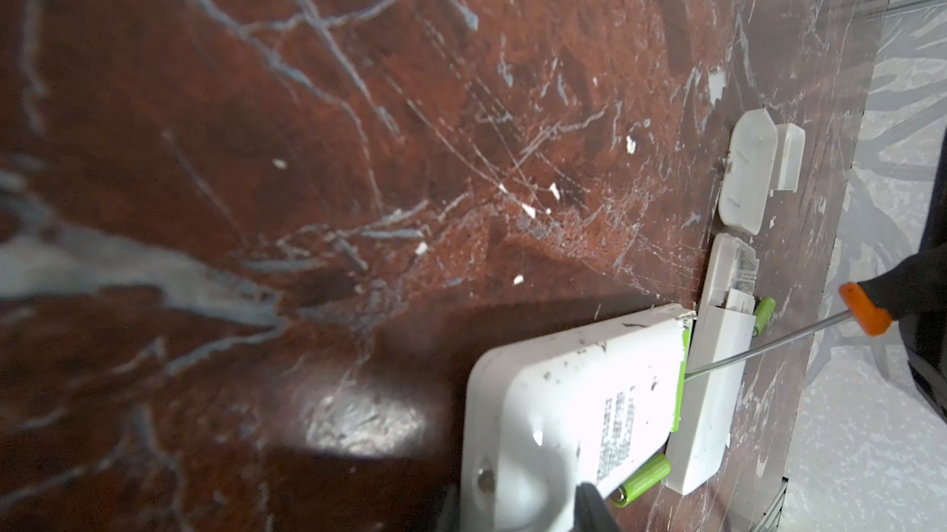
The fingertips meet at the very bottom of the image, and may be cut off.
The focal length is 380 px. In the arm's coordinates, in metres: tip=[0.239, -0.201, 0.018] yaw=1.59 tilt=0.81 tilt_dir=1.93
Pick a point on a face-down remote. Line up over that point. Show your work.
Face-down remote: at (573, 415)
Where the gripper would land: (510, 509)
Error right in the picture: about 0.015 m
Error up in the picture: about 0.021 m
Picture right, in the arm's axes = (cos(yaw), sin(yaw)) = (cos(1.59), sin(1.59)) = (-0.019, 1.000)
Picture up, in the arm's axes = (-sin(yaw), cos(yaw)) = (-1.000, -0.019)
Move = error right * picture right + error up * picture up = 0.015 * (-0.019, 1.000) + 0.021 * (-1.000, -0.019) = (-0.021, 0.015) m
New position = tip + move = (0.239, -0.201) + (-0.021, 0.015) = (0.218, -0.186) m
Length of the move = sqrt((-0.021)^2 + 0.015^2) = 0.026 m
Lined up to begin with (within 0.02 m)? 0.026 >= 0.02, so no
